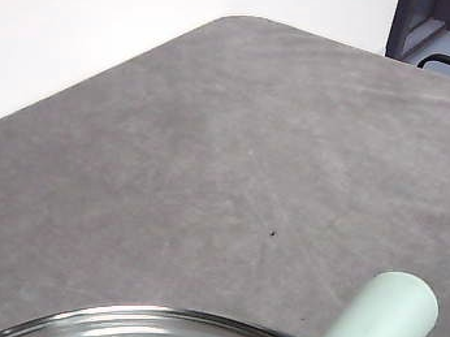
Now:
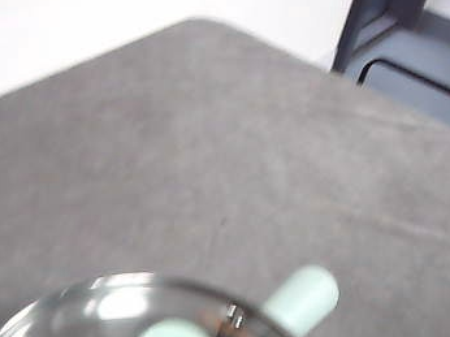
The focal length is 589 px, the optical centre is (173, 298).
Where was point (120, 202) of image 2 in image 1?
[148, 219]
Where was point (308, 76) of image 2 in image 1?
[361, 64]
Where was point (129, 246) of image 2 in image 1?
[160, 270]
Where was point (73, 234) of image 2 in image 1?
[92, 261]
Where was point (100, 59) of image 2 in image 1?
[123, 67]
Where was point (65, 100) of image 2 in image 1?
[84, 113]
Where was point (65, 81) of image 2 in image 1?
[85, 93]
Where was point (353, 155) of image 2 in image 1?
[425, 145]
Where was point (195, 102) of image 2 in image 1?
[232, 102]
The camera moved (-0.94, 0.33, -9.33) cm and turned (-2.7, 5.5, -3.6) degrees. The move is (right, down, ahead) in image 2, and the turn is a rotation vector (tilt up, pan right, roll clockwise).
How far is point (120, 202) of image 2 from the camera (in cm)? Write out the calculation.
Same point in image 1: (148, 219)
Lens distortion: small
Without the rotation = (148, 219) rotated by (2.7, -5.5, 3.6) degrees = (97, 187)
Disparity in x = 97 - 120 = -23 px
Pixels from centre = 97 - 173 = -76 px
Depth = (focal length · move right - pixels from centre · move ahead) / disparity = (589 · (-0.94) - (-76) · (-9.33)) / (-23) = (-553.66 - 709.08) / (-23) = -1262.74 / (-23) = 54.9 cm
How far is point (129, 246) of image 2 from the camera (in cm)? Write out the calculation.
Same point in image 1: (160, 270)
Lens distortion: small
Without the rotation = (160, 270) rotated by (2.7, -5.5, 3.6) degrees = (106, 239)
Disparity in x = 106 - 129 = -23 px
Pixels from centre = 106 - 173 = -67 px
Depth = (focal length · move right - pixels from centre · move ahead) / disparity = (589 · (-0.94) - (-67) · (-9.33)) / (-23) = (-553.66 - 625.11) / (-23) = -1178.77 / (-23) = 51.3 cm
